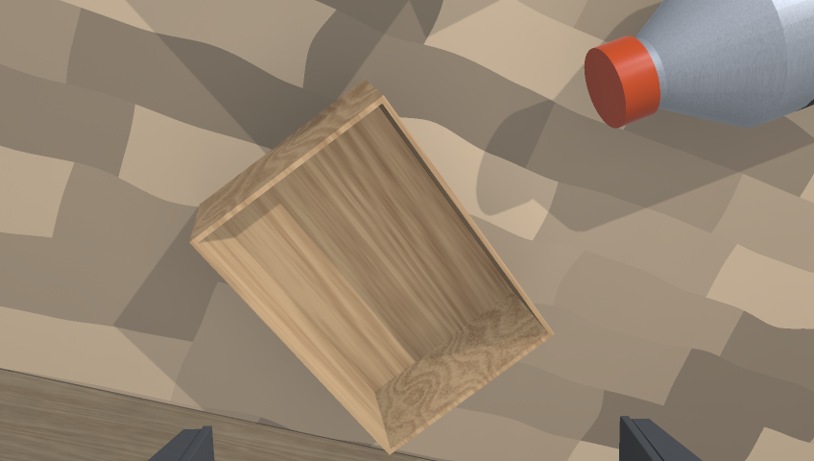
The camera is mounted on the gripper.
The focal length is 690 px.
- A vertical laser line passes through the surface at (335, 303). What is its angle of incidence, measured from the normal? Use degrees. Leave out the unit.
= 0
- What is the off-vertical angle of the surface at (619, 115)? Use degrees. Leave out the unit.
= 0
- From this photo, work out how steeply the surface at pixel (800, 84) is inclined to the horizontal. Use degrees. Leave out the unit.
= 25
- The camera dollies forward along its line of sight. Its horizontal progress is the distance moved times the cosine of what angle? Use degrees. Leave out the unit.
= 68
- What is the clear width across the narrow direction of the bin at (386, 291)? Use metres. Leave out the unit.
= 0.076
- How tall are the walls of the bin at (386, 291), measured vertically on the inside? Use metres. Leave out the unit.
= 0.041
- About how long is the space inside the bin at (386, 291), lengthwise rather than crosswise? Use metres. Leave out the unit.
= 0.110
